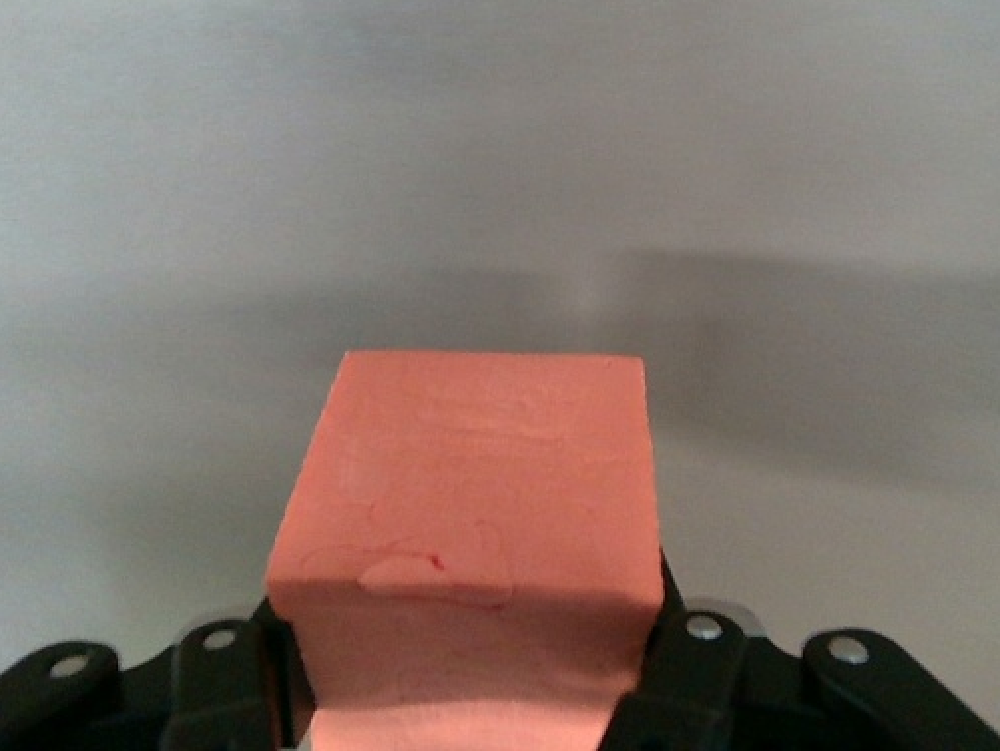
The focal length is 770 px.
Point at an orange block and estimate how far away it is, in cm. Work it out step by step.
Location: (465, 576)
Edges: (273, 550), (658, 550)
Apparent span = 658 − 273 = 385 px
Actual span ≈ 5.9 cm
Depth = focal length × actual span / apparent span = 770 × 5.9 / 385 = 11.8 cm
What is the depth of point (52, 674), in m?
0.10
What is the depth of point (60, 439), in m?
0.31
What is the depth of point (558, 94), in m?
0.20
